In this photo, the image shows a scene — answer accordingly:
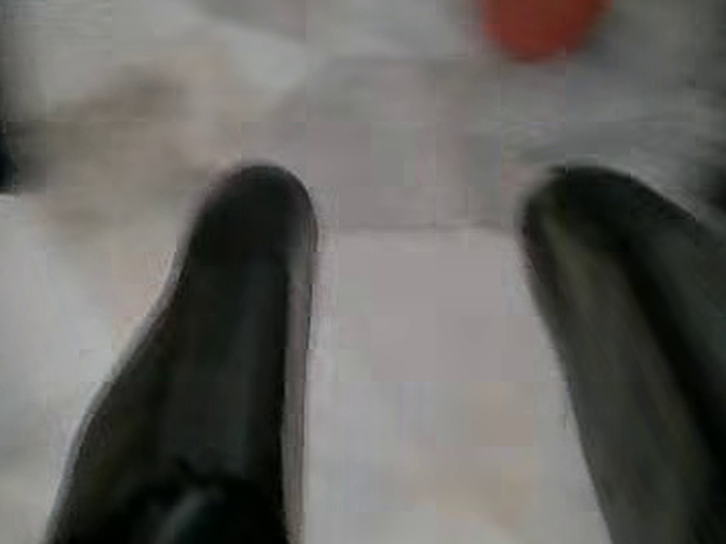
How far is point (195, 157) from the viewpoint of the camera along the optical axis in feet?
3.144

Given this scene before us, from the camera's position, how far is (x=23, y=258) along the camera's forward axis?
0.835 m

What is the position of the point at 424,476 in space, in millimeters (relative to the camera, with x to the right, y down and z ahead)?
(63, 207, 857)

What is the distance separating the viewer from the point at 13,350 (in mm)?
795

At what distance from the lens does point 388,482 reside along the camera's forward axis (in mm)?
841

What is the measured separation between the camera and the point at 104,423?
0.065 meters

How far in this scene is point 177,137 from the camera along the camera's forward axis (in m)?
0.966

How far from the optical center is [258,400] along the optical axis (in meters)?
0.063

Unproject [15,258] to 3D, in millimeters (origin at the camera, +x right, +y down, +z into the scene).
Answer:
(-363, -13, 833)

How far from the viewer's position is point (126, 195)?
35.58 inches

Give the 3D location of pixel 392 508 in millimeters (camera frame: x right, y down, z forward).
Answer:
(29, 233, 831)

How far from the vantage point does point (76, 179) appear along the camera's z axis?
89.6 centimetres
